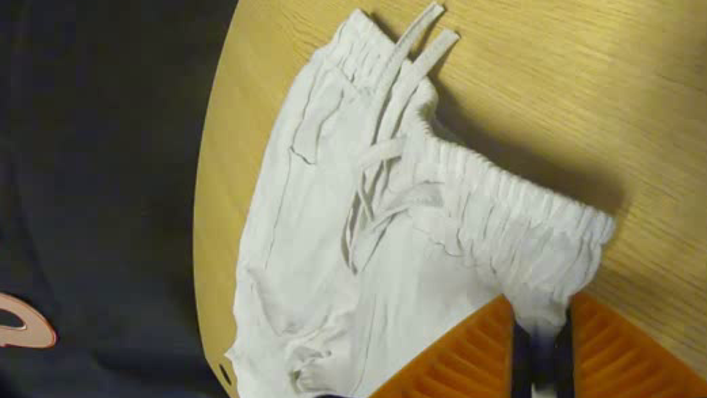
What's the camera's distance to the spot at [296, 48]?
The camera's distance to the spot at [296, 48] comes out to 13.7 inches.
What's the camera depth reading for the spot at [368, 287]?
In this image, the depth of the spot at [368, 287] is roughly 9.3 inches.
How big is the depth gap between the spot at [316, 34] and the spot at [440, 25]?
From the camera, the spot at [316, 34] is more distant than the spot at [440, 25] by 4.4 inches.
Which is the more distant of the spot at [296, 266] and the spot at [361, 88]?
As for the spot at [296, 266] and the spot at [361, 88], the farther away is the spot at [296, 266].
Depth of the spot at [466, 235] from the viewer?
The camera is separated from the spot at [466, 235] by 6.6 inches.
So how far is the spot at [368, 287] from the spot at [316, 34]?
The 3D distance between the spot at [368, 287] and the spot at [316, 34] comes to 8.5 inches.
